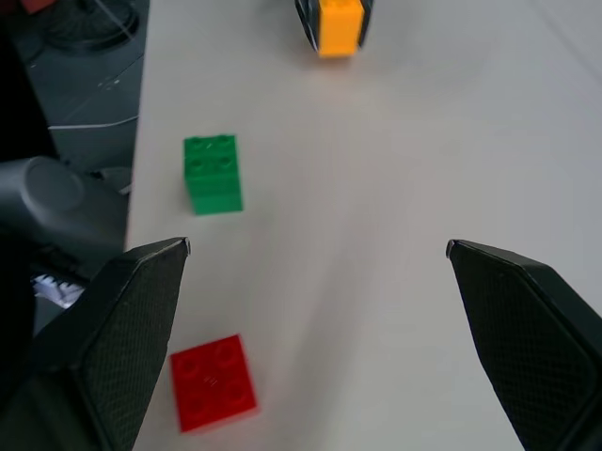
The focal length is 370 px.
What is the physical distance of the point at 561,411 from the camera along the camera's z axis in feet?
0.20

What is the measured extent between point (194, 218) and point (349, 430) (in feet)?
0.48

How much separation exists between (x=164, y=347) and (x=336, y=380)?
12.4 cm

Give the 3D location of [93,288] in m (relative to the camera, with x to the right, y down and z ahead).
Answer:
(-0.036, 0.011, 0.065)

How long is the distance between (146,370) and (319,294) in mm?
145

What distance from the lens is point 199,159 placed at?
208 millimetres

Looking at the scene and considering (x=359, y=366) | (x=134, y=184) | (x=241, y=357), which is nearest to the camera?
(x=241, y=357)

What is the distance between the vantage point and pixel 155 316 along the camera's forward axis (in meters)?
0.08

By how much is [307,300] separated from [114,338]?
0.15 metres

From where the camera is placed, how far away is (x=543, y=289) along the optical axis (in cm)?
6.6

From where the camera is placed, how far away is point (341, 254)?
0.23 metres

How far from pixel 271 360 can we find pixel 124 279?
0.444ft

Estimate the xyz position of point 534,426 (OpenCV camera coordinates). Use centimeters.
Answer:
(4.3, 3.6, 6.6)

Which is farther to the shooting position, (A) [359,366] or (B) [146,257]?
(A) [359,366]

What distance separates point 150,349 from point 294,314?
13.4 cm

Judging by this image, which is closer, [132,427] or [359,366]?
[132,427]

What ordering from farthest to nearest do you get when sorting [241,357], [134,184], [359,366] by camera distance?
[134,184]
[359,366]
[241,357]

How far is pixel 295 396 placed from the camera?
0.18 meters

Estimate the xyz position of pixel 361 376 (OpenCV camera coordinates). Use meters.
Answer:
(0.033, 0.076, 0.187)

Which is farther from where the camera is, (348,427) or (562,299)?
(348,427)

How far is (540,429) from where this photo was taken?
6.5cm

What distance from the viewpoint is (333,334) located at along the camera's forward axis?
0.20 m

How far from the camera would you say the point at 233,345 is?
157mm
